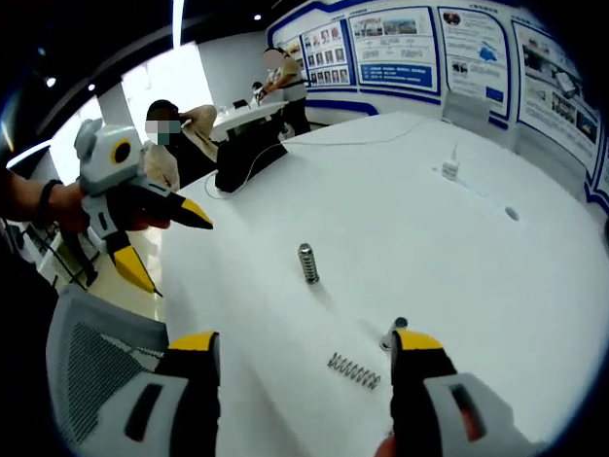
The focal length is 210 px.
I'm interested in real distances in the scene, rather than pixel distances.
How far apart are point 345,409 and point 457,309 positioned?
161mm

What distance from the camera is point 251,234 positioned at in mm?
330

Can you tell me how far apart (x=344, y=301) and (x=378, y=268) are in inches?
2.43

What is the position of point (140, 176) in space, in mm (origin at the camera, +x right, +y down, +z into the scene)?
(-207, -69, 192)

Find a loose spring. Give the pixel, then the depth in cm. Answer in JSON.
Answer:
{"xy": [353, 369], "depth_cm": 15.6}

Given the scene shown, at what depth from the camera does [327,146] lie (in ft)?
1.878

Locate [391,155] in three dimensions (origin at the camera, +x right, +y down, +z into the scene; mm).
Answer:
(222, -191, 469)

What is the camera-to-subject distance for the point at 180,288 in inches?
10.53

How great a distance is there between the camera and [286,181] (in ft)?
1.457

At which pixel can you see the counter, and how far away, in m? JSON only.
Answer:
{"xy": [458, 250], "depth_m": 0.228}

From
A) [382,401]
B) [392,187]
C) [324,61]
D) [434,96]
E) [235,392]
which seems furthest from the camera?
[324,61]

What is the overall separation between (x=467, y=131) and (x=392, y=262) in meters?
0.875

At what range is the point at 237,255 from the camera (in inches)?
11.81

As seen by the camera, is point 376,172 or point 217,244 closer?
point 217,244

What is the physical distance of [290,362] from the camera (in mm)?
173

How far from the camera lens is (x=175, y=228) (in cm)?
40.1

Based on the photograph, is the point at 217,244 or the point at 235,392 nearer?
the point at 235,392

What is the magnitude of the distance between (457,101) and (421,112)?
0.597m

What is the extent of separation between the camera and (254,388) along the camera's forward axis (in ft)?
0.504

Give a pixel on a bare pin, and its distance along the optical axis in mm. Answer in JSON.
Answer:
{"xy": [400, 324], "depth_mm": 129}
